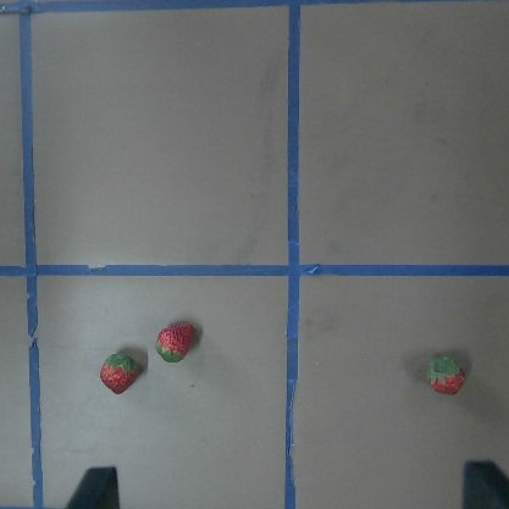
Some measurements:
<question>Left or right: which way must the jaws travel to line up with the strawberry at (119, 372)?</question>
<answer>Left.</answer>
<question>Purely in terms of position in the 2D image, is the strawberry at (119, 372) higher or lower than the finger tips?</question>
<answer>Higher.</answer>
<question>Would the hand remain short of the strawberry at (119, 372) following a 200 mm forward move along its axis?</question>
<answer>Yep.</answer>
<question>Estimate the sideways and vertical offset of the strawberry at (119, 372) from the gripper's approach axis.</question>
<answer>127 mm left; 65 mm down.</answer>
